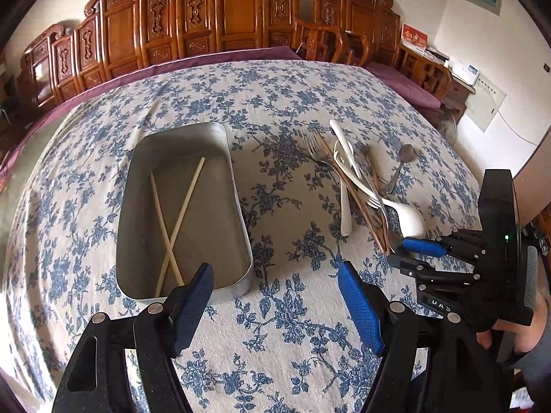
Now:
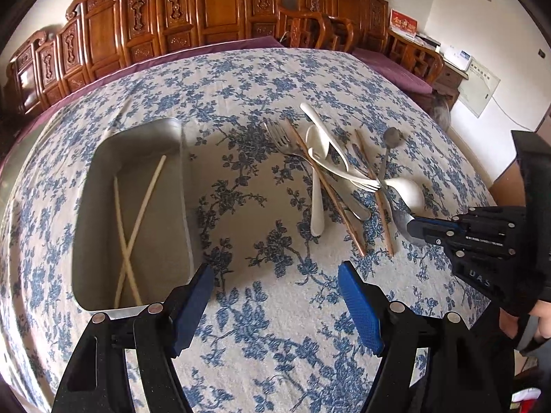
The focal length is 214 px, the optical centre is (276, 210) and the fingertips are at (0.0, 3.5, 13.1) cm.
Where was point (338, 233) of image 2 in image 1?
[362, 234]
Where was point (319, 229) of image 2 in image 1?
[347, 230]
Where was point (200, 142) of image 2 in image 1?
[236, 147]
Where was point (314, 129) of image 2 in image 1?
[340, 143]
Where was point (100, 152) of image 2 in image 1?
[140, 149]
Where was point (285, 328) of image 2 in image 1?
[320, 314]
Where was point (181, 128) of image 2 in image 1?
[226, 133]
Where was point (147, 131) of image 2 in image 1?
[189, 134]
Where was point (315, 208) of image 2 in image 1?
[344, 212]
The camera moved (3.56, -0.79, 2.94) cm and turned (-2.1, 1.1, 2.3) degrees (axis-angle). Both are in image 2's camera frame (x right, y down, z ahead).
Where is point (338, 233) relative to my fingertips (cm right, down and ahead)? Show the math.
Match in image 1: (362, 234)
Lens distortion: too large to triangulate
Estimated depth ≈ 21.5 cm
Right of the camera ≈ 6.4 cm
Down from the camera ≈ 2.4 cm
From the fingertips = (right, down, depth) - fingertips = (6.4, 2.4, 21.5) - (0.0, 3.5, 13.1) = (6.4, -1.1, 8.4) cm
Is that point where the fingertips would close? no
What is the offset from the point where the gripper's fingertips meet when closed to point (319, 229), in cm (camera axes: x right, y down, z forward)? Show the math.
Match in image 1: (347, 230)
Lens distortion: too large to triangulate
Estimated depth ≈ 20.8 cm
Right of the camera = (x - centre x) × depth / focal length = (319 - 276) × 20.8 / 214 = 4.2 cm
Down from the camera = (y - centre y) × depth / focal length = (229 - 210) × 20.8 / 214 = 1.8 cm
From the fingertips = (right, down, depth) - fingertips = (4.2, 1.8, 20.8) - (0.0, 3.5, 13.1) = (4.2, -1.7, 7.7) cm
Is that point where the fingertips would close? no
